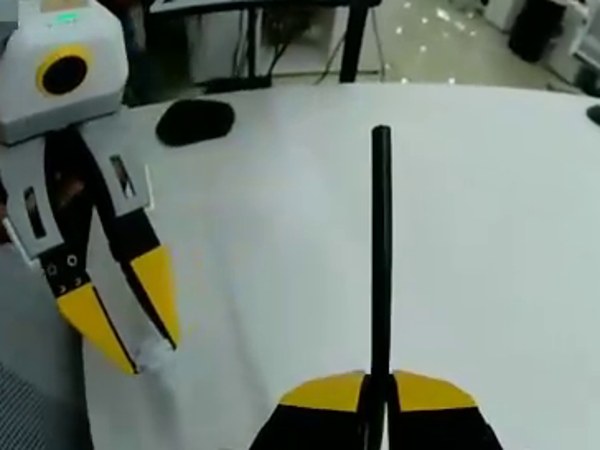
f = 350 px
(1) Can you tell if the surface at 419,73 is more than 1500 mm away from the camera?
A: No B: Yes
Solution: B
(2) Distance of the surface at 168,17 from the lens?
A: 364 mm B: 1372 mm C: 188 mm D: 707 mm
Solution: A
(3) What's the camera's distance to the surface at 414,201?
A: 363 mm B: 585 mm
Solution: A
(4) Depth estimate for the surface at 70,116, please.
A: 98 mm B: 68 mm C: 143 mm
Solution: C
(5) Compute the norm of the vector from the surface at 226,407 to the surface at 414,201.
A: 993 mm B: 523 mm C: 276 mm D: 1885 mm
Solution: C
